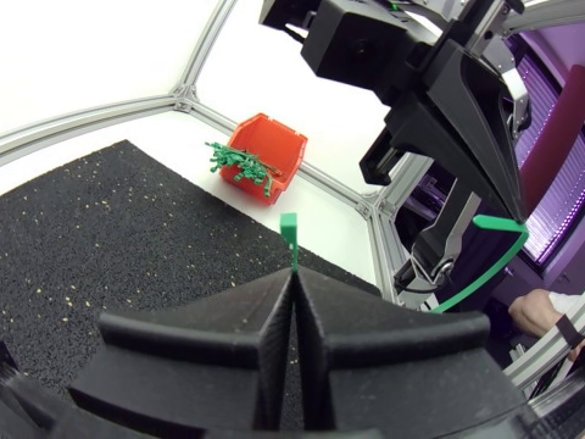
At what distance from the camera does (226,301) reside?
0.061m

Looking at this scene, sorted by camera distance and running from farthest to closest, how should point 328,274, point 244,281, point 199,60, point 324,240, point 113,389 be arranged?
point 199,60 > point 324,240 > point 328,274 > point 244,281 > point 113,389

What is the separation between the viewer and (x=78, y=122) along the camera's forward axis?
0.390 m

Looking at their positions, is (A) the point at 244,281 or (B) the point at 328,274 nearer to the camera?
(A) the point at 244,281

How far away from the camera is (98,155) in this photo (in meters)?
0.382

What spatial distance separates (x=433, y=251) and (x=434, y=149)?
0.366 m

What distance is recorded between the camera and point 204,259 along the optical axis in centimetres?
35.6

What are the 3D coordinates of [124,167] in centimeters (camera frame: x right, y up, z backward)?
(-28.4, 8.3, -40.1)

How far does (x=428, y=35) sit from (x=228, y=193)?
1.542 ft

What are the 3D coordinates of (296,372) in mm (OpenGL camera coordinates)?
(5, -176, -284)

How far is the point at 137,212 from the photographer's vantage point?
13.65 inches

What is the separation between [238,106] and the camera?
0.786m

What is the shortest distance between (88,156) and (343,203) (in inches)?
26.55

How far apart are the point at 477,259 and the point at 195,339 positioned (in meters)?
1.249

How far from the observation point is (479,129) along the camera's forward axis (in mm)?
97

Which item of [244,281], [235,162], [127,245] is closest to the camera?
[127,245]

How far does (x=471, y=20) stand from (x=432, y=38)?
3.0cm

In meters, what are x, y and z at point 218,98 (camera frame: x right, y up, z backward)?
(-0.231, 0.374, -0.779)

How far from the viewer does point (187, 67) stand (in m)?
0.706

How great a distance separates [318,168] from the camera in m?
0.833

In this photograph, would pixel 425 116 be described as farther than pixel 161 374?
Yes

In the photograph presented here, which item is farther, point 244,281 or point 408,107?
point 244,281

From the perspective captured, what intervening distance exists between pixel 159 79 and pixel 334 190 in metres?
0.610
